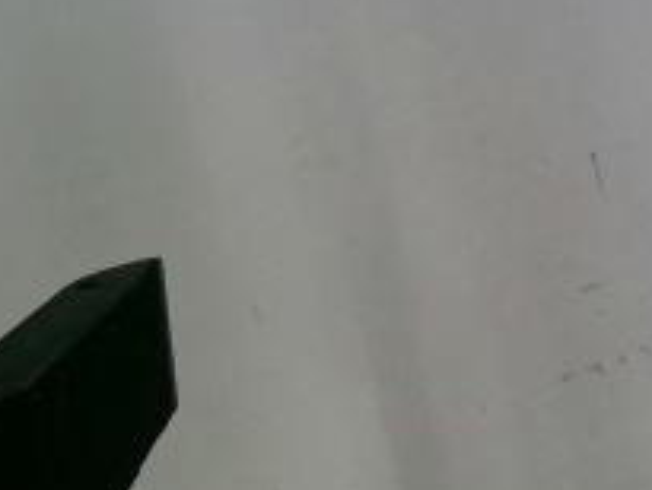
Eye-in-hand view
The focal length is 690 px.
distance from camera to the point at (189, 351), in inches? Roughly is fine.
9

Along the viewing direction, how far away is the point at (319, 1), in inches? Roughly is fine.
9

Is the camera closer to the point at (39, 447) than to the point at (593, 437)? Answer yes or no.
Yes.

